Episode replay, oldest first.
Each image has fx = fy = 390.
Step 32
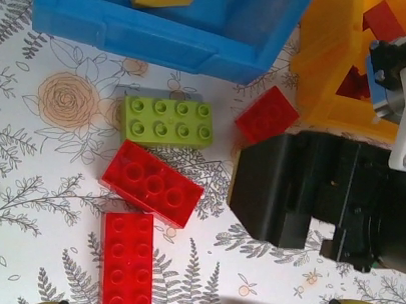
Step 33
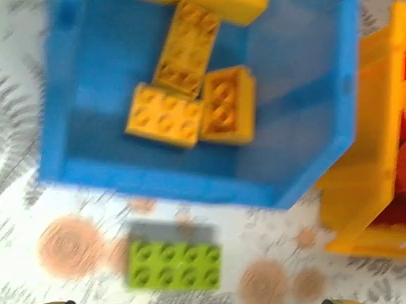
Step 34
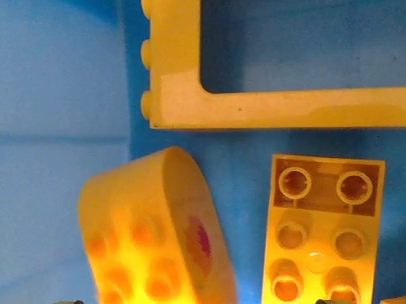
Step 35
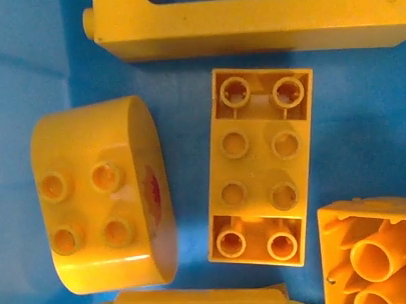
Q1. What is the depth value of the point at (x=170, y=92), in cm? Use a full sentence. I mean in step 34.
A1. The point at (x=170, y=92) lies at roughly 11.3 cm from the camera.

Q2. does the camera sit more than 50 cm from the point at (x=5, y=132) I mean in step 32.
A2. no

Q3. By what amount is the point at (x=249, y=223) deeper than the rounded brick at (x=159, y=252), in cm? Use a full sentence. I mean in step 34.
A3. The front-to-back separation from the rounded brick at (x=159, y=252) back to the point at (x=249, y=223) is 3.4 cm.

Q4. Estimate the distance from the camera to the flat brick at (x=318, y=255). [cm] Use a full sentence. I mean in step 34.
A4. In camera coordinates, the flat brick at (x=318, y=255) has a depth of 11.1 cm.

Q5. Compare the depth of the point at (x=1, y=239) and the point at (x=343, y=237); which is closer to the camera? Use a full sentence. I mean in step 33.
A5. In the comparison between the point at (x=1, y=239) and the point at (x=343, y=237), the closer to the camera is the point at (x=1, y=239).

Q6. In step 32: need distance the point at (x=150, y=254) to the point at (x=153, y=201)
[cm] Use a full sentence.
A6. Taking depth into account, the point at (x=150, y=254) and the point at (x=153, y=201) are 3.5 cm apart.

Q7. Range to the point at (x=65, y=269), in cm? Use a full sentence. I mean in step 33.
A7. The range from the camera to the point at (x=65, y=269) is 24.8 cm.

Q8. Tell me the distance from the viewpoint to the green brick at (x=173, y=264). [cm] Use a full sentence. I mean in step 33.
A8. From the look of it, the green brick at (x=173, y=264) is 25.5 cm from the camera.

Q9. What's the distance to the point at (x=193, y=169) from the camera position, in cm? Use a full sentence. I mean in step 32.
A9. The distance between the lens and the point at (x=193, y=169) is 29.5 cm.

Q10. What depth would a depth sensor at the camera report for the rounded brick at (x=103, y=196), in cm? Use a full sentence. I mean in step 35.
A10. The z-distance from the camera to the rounded brick at (x=103, y=196) is 11.2 cm.

